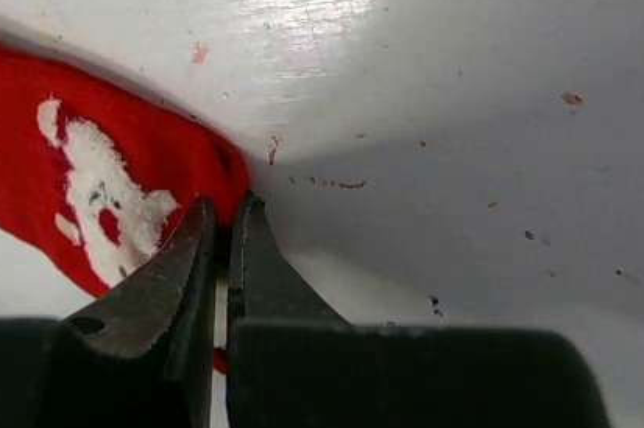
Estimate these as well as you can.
(1) Give the horizontal offset in the image from the fingertips to the red sock. I need it in m. Leave out the unit. Use signs: + is right.
Solution: -0.040
(2) At what distance from the camera does the red sock appear? I need it in m. Leave out the unit.
Solution: 0.167
